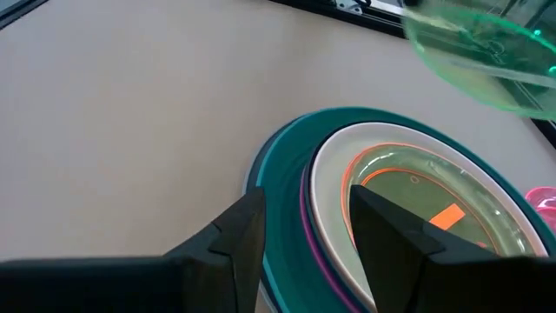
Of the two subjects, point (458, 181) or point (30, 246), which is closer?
point (30, 246)

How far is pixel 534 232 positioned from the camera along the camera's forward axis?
218 mm

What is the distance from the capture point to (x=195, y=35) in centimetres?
38.2

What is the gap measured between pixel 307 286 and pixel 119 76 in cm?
27.7

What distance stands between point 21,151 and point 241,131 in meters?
0.175

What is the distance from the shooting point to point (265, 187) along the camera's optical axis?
200 mm

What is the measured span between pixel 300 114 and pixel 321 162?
0.392ft

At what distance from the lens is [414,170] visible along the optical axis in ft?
0.817

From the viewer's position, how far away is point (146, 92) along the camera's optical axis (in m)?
0.288

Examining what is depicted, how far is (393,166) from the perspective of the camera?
24.5 centimetres

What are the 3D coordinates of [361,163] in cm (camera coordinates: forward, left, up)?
(23.1, -6.8, -0.5)

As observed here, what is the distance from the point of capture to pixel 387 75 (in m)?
0.435

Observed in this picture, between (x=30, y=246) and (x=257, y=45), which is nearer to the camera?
(x=30, y=246)

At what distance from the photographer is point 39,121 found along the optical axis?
23.5 centimetres

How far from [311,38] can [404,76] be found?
16.0 cm

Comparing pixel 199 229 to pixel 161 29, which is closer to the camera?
pixel 199 229

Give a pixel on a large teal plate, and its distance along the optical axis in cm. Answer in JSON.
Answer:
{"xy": [287, 166], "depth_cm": 22.0}

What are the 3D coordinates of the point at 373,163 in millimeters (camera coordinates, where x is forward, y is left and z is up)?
(237, -80, -4)
